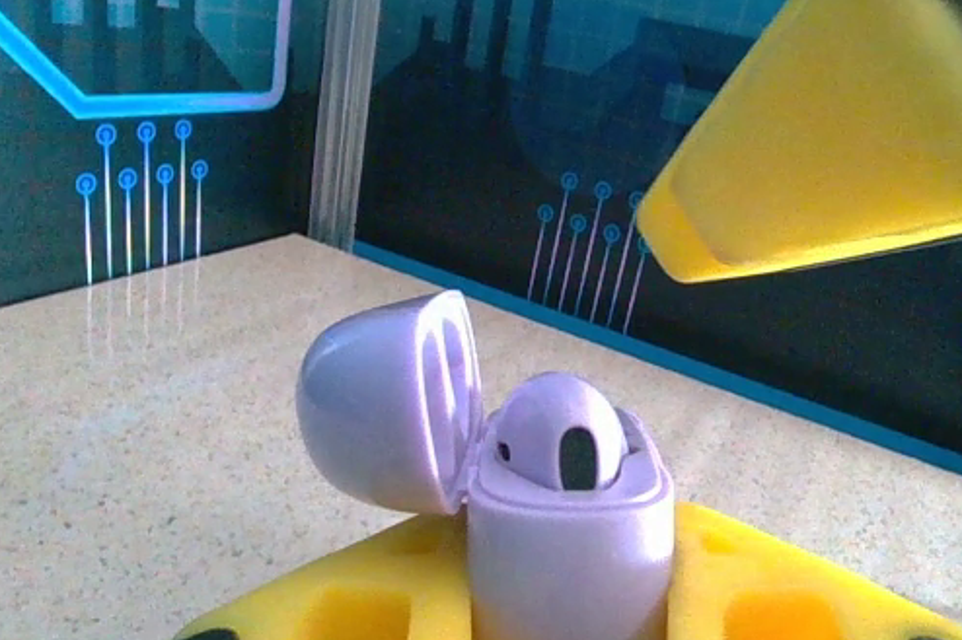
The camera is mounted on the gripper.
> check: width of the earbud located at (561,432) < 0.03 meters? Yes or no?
yes
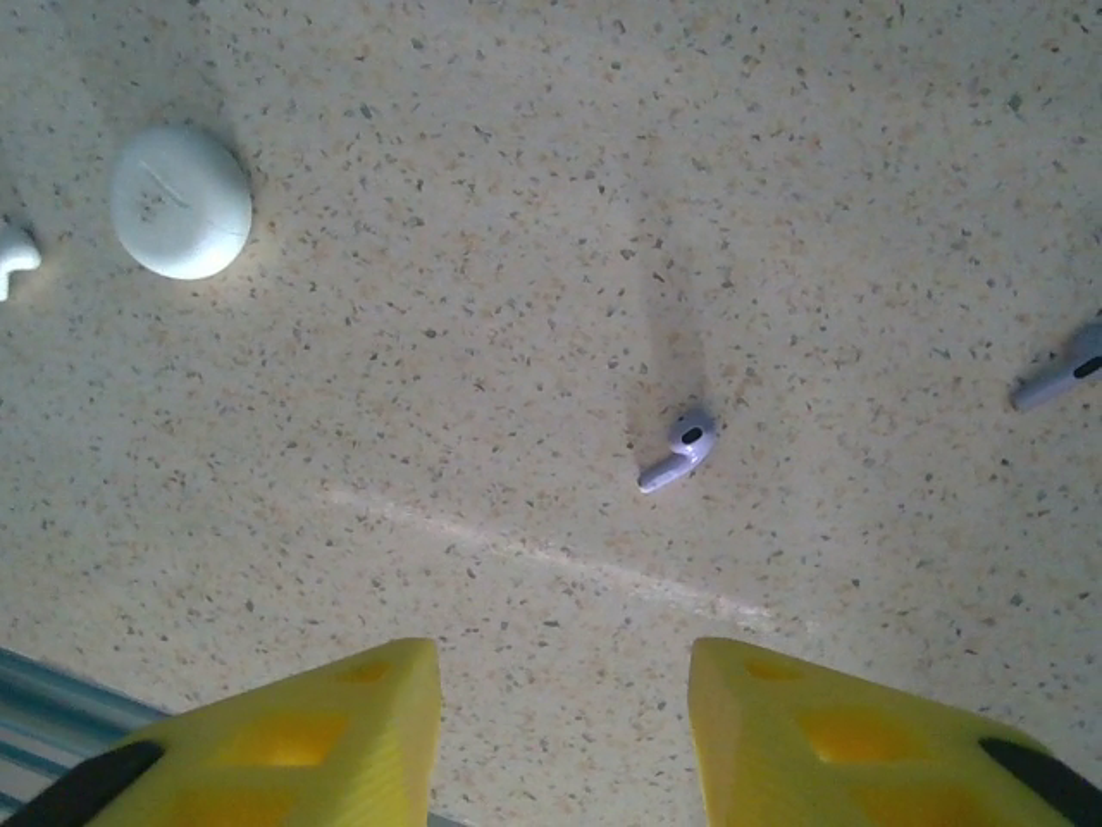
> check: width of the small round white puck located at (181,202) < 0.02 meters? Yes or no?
no
